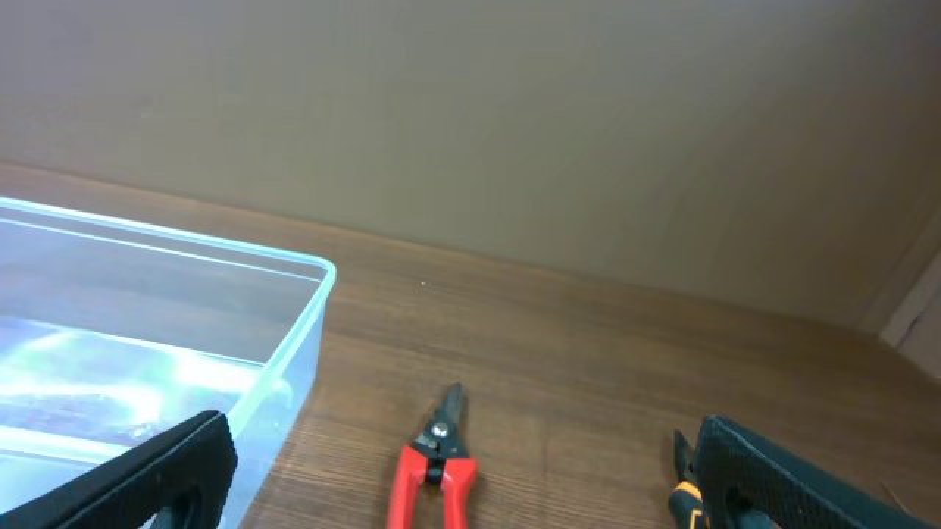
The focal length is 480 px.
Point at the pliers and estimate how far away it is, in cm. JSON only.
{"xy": [435, 462], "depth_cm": 30.7}
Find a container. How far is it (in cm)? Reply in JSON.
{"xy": [162, 318], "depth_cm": 36.0}
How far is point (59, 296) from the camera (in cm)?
36.0
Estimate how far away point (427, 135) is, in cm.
57.8
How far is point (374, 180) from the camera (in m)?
0.608
